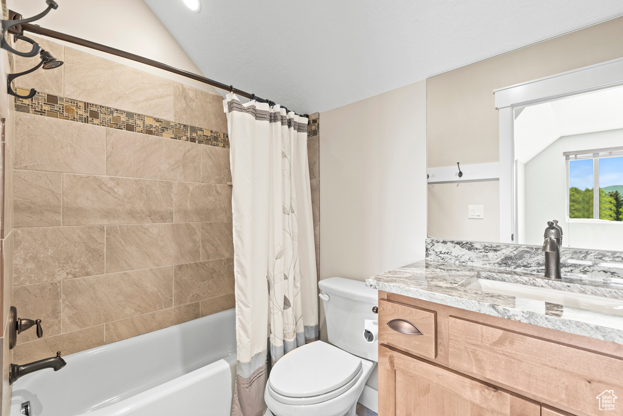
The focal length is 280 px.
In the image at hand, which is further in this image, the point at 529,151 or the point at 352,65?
the point at 352,65

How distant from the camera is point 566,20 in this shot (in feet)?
3.84

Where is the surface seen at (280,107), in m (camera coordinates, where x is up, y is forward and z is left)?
(0.63, 1.79, 0.19)

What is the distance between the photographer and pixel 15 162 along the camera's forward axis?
4.43 feet

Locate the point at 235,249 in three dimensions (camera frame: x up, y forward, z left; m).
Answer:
(-0.22, 1.53, 0.41)

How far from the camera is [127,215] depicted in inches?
66.4

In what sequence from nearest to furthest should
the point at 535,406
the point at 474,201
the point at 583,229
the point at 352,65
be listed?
the point at 535,406
the point at 583,229
the point at 474,201
the point at 352,65

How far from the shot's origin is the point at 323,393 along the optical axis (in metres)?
1.24

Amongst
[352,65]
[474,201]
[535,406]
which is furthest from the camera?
[352,65]

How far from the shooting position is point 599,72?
44.4 inches

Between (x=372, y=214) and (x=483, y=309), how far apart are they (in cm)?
102

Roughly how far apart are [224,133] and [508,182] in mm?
1828

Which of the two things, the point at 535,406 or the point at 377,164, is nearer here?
the point at 535,406

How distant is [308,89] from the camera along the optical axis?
1.97m

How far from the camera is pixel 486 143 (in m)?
1.40

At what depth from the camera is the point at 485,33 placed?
1.30m

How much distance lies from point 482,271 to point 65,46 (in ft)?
7.76

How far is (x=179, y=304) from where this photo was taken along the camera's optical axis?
1888mm

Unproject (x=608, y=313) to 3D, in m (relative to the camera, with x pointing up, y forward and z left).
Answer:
(-0.28, 0.75, -0.78)

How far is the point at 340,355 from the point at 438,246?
78 centimetres

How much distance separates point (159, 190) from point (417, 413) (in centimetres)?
177

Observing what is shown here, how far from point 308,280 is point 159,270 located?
0.97 m

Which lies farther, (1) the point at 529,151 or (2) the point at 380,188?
(2) the point at 380,188
